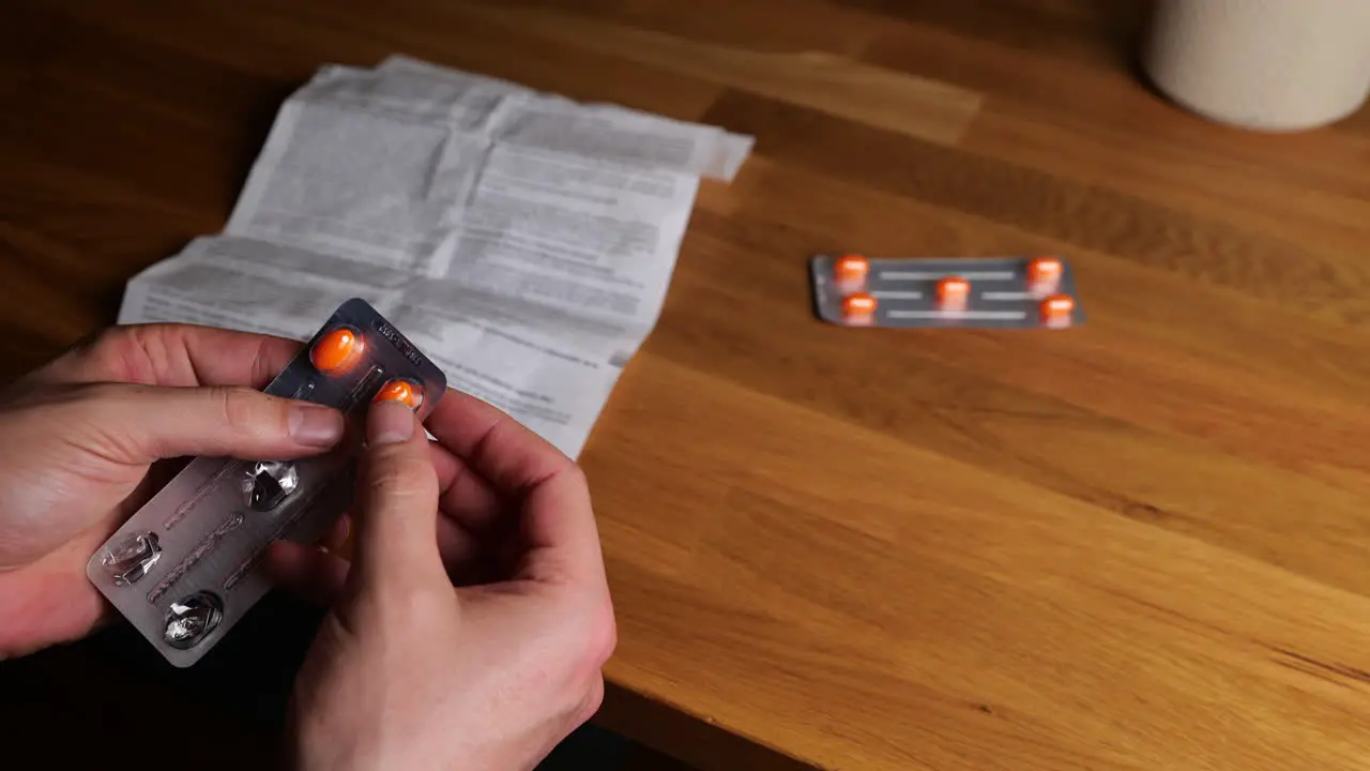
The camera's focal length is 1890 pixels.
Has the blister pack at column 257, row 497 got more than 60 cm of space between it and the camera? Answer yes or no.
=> No
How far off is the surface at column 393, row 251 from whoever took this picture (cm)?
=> ~61 cm
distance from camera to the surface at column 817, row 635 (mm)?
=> ~480 mm
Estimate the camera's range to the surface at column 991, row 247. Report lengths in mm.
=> ~601 mm
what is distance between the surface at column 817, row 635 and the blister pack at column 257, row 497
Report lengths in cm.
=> ~15 cm
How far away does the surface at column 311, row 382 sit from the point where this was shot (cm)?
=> ~48 cm
